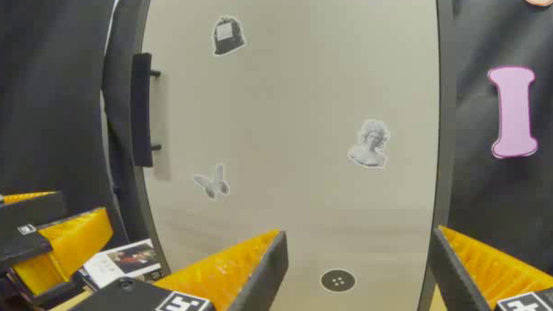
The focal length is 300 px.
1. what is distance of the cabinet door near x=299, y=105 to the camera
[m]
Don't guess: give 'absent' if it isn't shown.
0.305 metres
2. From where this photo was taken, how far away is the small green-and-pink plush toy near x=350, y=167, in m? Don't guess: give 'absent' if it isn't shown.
absent
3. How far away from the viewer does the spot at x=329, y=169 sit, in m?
0.310 metres
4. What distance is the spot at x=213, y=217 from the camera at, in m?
0.372 metres
